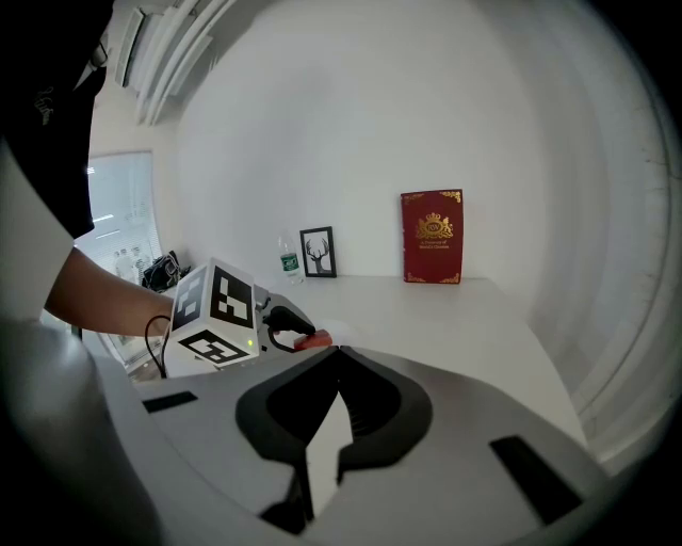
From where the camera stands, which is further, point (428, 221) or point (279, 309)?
point (428, 221)

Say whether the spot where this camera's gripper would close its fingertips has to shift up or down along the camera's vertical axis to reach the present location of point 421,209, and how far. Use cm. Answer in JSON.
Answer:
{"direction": "up", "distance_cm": 22.0}

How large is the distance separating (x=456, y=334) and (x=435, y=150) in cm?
48.5

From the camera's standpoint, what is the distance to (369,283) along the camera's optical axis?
529 millimetres

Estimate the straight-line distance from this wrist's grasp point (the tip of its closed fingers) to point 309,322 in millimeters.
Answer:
161

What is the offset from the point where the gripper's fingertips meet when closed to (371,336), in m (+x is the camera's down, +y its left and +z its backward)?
(0.074, -0.061, -0.180)

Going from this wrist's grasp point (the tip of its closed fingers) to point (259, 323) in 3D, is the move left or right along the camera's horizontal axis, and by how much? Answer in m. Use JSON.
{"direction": "left", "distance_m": 0.098}

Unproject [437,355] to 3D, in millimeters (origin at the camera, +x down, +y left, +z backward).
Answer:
(135, -148, -212)

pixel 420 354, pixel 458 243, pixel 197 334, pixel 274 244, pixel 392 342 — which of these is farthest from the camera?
pixel 274 244

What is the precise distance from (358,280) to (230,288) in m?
0.460

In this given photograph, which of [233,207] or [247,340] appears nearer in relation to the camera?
[247,340]

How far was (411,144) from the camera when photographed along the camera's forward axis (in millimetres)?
391

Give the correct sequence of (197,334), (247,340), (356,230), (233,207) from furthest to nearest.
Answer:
(233,207)
(356,230)
(247,340)
(197,334)

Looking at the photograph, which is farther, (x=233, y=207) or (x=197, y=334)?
(x=233, y=207)

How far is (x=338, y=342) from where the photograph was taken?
276 mm

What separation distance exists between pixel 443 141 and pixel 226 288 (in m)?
0.601

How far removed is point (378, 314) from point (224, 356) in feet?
0.994

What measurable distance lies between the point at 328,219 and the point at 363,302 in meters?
0.343

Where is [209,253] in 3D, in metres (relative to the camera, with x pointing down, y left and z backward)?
(-0.133, 1.132, -1.140)

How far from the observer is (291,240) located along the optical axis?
1.988 ft

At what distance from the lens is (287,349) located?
0.200m

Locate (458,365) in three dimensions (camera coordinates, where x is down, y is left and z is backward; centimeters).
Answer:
(14.1, -16.9, -18.4)

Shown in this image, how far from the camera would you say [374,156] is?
45.0 cm

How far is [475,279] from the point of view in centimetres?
42.1

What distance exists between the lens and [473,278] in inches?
16.95

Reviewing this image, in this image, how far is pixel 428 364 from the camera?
0.201m

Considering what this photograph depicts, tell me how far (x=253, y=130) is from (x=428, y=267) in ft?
3.280
